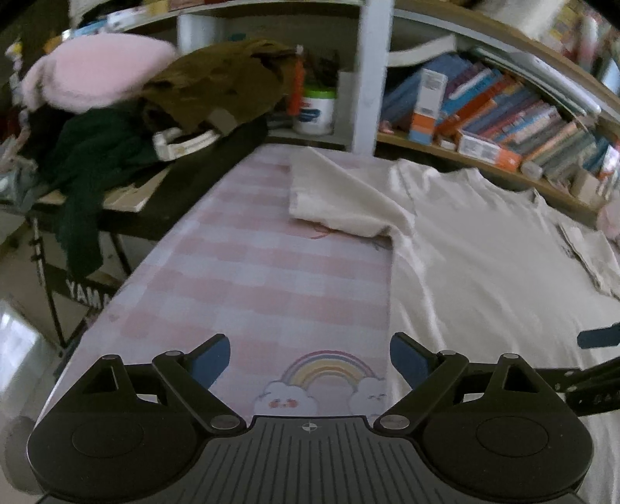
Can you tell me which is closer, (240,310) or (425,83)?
(240,310)

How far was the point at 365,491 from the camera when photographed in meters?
0.039

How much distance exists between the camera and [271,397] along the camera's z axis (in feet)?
0.562

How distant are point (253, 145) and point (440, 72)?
396mm

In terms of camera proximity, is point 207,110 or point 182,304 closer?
point 182,304

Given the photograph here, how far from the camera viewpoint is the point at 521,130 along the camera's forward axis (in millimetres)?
448

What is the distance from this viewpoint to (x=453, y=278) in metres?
0.266

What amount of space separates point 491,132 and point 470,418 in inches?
24.79

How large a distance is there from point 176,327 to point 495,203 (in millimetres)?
482

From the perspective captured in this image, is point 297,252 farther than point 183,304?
Yes

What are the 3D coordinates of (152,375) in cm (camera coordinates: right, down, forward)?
(-5.2, 3.5, 8.0)

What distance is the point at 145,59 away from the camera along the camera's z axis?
35.2cm

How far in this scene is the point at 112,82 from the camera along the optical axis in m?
0.313

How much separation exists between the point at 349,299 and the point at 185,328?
0.134 metres

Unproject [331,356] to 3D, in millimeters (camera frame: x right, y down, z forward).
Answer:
(15, 63, 198)

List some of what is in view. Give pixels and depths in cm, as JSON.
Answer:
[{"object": "white post", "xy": [368, 78], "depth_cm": 40.4}, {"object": "white tub", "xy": [314, 112], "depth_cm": 51.5}, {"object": "keyboard stand", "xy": [89, 294], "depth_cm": 70.5}, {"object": "pink checked sheet", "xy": [248, 271], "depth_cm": 25.5}, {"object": "bookshelf", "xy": [503, 115], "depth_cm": 44.3}]

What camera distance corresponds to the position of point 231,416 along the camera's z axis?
6.1 cm

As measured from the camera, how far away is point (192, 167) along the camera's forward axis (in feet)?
1.148
